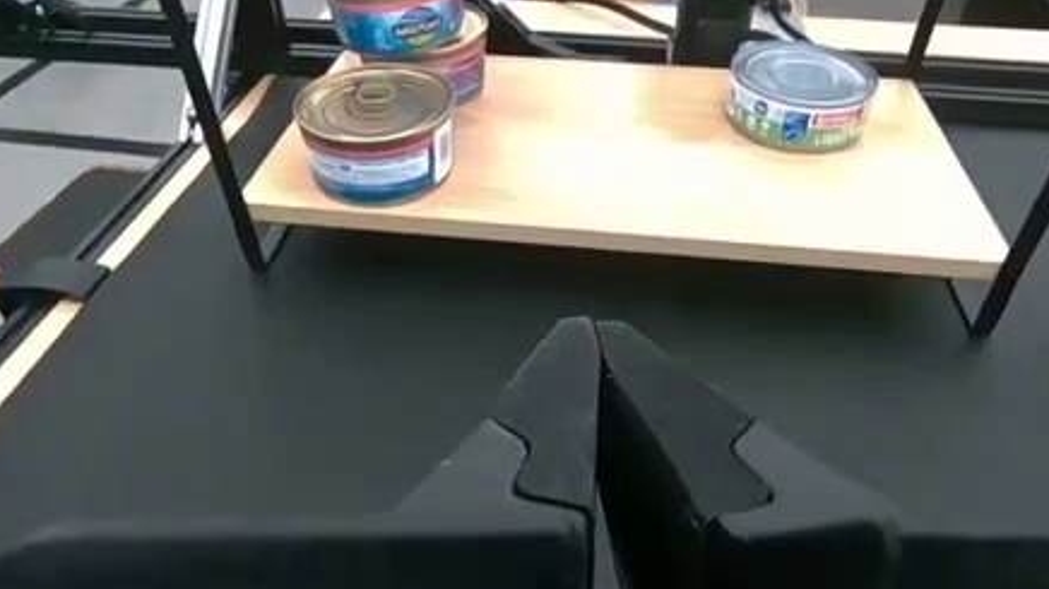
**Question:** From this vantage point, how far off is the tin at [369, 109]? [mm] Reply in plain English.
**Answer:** In this image, the depth of the tin at [369, 109] is roughly 414 millimeters.

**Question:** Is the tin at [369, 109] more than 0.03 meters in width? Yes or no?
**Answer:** Yes

